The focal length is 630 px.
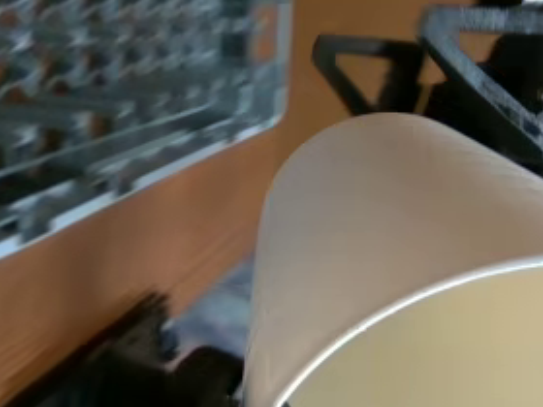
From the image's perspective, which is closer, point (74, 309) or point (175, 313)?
point (74, 309)

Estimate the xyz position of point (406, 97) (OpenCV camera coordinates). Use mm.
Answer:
(75, -59, 355)

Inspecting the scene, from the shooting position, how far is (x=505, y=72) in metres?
0.283

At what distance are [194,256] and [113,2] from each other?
0.375 metres

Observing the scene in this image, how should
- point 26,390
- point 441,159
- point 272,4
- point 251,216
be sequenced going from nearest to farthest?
1. point 441,159
2. point 26,390
3. point 272,4
4. point 251,216

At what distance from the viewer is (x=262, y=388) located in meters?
0.080

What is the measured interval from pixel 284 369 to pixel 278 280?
2.6cm

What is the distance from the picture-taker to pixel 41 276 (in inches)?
20.83

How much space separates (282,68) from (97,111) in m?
0.256

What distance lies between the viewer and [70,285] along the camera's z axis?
570mm

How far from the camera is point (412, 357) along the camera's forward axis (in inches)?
5.64

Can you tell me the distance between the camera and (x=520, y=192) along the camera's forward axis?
0.091 metres

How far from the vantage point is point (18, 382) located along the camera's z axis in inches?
20.54

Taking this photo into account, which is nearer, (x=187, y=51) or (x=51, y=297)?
(x=51, y=297)

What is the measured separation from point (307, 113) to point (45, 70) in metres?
0.604

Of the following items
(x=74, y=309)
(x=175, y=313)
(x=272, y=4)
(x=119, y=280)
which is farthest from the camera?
(x=175, y=313)

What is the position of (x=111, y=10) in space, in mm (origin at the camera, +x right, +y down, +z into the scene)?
(-139, -167, 539)

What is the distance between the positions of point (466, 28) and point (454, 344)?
165 mm

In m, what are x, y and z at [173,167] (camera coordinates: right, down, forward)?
(-0.081, -0.030, 0.517)

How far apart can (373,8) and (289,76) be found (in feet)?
0.552

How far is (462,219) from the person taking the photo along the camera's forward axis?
0.274 feet

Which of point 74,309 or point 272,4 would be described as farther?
point 272,4

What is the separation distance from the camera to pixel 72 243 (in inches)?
22.22
